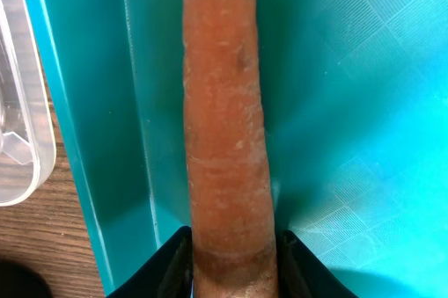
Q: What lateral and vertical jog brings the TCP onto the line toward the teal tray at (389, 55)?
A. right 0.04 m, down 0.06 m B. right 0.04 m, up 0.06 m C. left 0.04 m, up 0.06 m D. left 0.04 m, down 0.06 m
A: B
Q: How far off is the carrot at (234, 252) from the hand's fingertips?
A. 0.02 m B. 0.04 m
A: A
